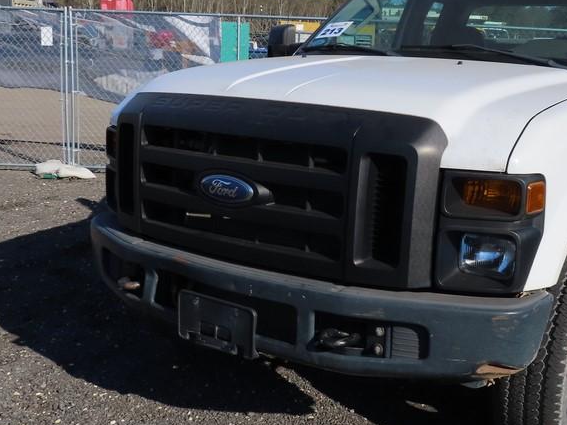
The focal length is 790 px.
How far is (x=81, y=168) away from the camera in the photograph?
8877 mm

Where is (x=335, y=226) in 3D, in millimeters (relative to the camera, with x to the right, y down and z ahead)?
(176, 47, 2662)

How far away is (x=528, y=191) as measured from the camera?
8.06ft

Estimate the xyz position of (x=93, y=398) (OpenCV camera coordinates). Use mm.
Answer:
(-845, 834, 3682)

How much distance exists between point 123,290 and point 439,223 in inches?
55.7

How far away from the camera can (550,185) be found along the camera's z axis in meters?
2.55

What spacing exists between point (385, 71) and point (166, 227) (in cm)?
109

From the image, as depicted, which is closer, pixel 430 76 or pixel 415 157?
pixel 415 157

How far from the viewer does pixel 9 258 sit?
5.78 m

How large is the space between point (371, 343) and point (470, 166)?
0.68 m

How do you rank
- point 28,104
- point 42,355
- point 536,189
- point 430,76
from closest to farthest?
point 536,189
point 430,76
point 42,355
point 28,104

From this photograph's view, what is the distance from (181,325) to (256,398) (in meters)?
0.86

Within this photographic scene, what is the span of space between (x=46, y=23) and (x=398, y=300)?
7998 mm

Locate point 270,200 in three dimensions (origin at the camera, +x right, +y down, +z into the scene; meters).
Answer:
(-0.04, -0.04, 2.83)

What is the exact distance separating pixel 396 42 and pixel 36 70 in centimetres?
668

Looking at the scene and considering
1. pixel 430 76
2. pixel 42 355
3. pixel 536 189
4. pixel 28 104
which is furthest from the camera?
pixel 28 104

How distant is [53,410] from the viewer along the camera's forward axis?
11.7ft

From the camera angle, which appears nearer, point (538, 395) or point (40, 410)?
point (538, 395)

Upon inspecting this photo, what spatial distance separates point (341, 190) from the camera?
263 centimetres

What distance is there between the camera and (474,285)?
255 centimetres

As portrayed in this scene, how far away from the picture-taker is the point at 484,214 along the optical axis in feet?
8.20

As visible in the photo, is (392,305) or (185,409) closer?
(392,305)

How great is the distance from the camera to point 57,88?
32.2ft
